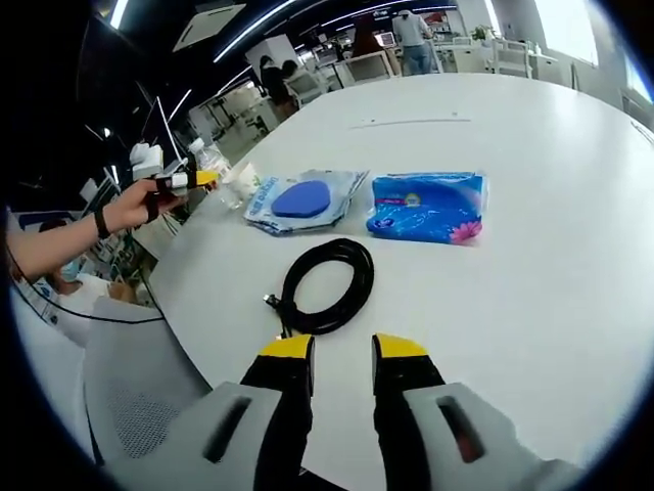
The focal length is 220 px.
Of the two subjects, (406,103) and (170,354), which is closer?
(170,354)

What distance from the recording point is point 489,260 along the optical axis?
16.4 cm

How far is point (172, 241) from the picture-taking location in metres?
0.529

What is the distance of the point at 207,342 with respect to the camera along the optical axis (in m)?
0.232

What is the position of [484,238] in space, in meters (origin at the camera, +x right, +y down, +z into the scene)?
(0.149, -0.001, 0.179)

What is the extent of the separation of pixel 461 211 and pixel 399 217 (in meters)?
0.071

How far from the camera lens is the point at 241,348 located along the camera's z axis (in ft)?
0.683

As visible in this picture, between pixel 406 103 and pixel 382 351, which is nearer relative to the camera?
pixel 382 351

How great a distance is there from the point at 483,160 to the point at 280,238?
0.322 metres

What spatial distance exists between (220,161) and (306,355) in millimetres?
429

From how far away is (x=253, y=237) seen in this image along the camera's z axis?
0.335 metres

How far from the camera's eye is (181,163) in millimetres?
499

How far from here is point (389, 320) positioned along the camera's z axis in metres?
0.173

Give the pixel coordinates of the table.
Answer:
(532, 306)

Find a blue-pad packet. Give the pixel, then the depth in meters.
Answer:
[302, 199], 0.325 meters

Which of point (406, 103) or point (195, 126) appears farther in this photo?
point (195, 126)

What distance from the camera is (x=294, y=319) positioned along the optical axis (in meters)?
0.196

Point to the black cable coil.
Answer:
(327,284)

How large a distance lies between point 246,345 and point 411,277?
0.191 m

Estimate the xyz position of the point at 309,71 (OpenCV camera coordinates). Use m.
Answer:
(-0.349, -2.212, 2.179)
